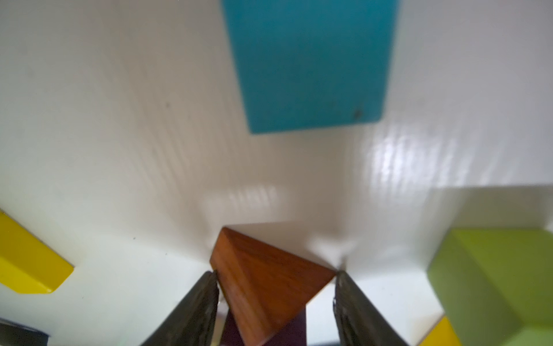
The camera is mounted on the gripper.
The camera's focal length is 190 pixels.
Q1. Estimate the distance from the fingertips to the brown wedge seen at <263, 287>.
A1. I estimate 2.1 centimeters.

